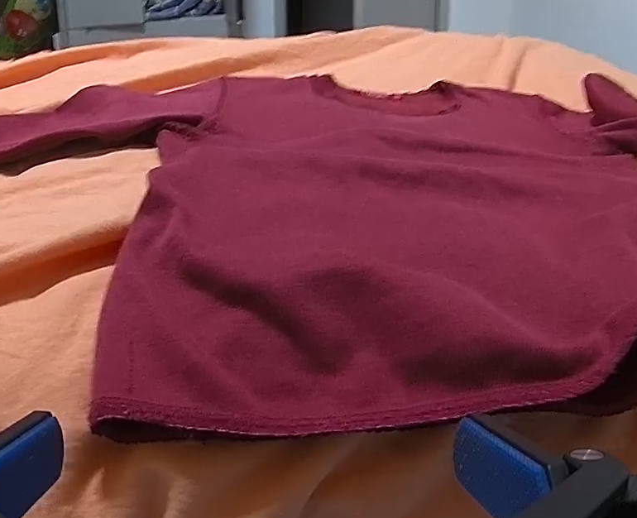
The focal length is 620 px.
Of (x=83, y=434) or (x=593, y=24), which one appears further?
(x=593, y=24)

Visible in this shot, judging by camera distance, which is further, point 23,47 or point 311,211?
point 23,47

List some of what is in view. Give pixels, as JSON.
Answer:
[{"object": "maroon long-sleeved shirt", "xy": [387, 256]}]

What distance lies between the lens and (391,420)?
234 mm

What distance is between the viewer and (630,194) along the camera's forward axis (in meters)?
0.390

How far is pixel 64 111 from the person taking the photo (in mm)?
536

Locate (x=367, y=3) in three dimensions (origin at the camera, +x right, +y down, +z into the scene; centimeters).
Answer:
(22.2, -105.7, 240.4)

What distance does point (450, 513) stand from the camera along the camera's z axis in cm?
24.8

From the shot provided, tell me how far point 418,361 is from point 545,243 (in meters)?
0.127

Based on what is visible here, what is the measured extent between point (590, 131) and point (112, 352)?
462mm

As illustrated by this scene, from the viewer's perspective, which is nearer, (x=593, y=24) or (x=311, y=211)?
(x=311, y=211)

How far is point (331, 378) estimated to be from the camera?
25.7 centimetres

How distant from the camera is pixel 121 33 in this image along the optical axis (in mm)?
2812

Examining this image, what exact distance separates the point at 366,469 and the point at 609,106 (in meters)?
0.471

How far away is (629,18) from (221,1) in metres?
1.887

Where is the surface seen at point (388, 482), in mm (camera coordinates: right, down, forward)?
(30, 91, 240)

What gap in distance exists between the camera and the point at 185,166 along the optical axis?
371mm

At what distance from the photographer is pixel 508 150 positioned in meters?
0.464
